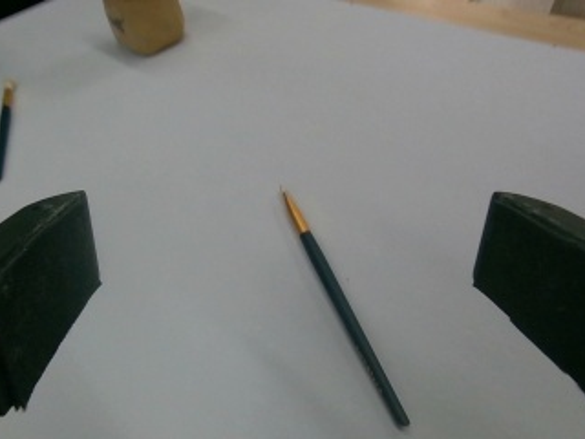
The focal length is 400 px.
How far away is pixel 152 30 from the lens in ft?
1.268

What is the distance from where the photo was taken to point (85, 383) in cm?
19.1

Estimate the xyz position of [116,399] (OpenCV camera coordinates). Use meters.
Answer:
(-0.085, 0.087, 0.185)

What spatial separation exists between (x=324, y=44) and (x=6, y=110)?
1.012 feet

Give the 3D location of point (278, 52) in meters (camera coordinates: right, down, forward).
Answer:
(-0.014, -0.164, 0.388)

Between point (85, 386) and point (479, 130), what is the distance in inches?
11.48

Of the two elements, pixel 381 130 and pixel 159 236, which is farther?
pixel 381 130

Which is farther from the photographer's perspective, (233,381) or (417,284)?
(417,284)

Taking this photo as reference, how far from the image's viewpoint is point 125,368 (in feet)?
0.638

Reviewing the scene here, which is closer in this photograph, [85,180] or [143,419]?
[143,419]

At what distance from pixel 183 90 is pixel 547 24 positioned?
1.187ft

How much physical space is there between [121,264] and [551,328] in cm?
22.1

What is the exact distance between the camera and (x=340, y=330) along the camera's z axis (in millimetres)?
200

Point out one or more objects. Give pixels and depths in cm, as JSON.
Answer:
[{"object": "pointed brush", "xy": [342, 304], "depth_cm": 20.4}]

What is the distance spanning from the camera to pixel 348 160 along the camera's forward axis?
0.280m

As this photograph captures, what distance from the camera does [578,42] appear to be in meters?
0.382

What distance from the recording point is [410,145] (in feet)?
0.933

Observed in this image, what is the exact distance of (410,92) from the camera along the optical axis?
32.5 centimetres
